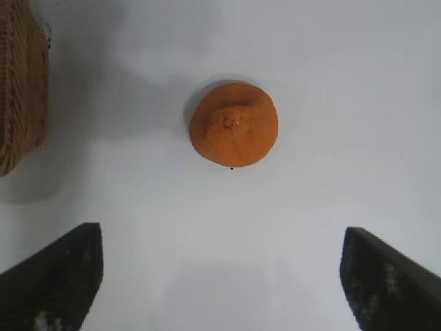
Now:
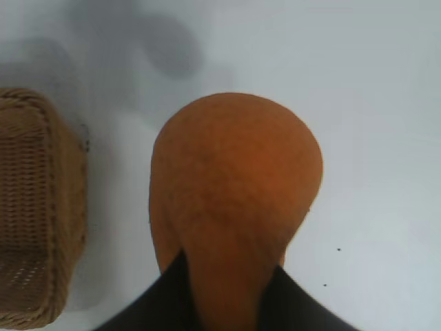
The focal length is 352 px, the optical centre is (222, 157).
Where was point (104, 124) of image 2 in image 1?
[62, 22]
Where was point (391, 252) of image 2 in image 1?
[325, 121]
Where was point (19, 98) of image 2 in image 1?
out of view
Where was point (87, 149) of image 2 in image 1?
[48, 46]
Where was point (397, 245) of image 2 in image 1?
[329, 115]
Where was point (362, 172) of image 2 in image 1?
[298, 52]
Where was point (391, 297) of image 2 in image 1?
[326, 162]
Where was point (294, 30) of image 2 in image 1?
out of view
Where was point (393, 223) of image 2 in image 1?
[326, 95]
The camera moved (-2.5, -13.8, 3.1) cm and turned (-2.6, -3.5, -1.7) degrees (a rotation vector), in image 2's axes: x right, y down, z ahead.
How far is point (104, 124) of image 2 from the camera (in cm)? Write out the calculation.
Same point in image 1: (62, 22)
Lens distortion: small
With the camera's turn undone = (62, 22) rotated by (2.6, 3.5, 1.7) degrees = (89, 3)
Shift in y = 3 - 124 = -121 px
Pixels from centre = 3 - 157 = -154 px
Depth = (focal length * move down - pixels from centre * move ahead) / shift = (352 * (-13.8) - (-154) * 3.1) / (-121) = (-4857.6 - (-477.4)) / (-121) = -4380.2 / (-121) = 36.2 cm
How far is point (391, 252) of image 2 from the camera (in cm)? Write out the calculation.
Same point in image 1: (325, 121)
Lens distortion: small
With the camera's turn undone = (325, 121) rotated by (2.6, 3.5, 1.7) degrees = (351, 107)
Shift in y = 107 - 252 = -145 px
Pixels from centre = 107 - 157 = -50 px
Depth = (focal length * move down - pixels from centre * move ahead) / shift = (352 * (-13.8) - (-50) * 3.1) / (-145) = (-4857.6 - (-155)) / (-145) = -4702.6 / (-145) = 32.4 cm
